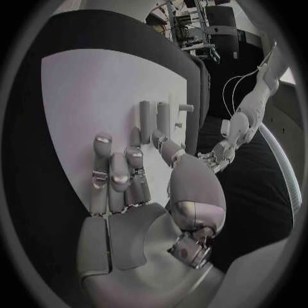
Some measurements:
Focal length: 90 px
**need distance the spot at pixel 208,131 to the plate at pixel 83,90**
about 2.085 meters

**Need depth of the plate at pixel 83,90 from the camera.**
about 0.068 meters

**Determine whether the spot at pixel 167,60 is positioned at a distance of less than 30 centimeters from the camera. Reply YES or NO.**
YES

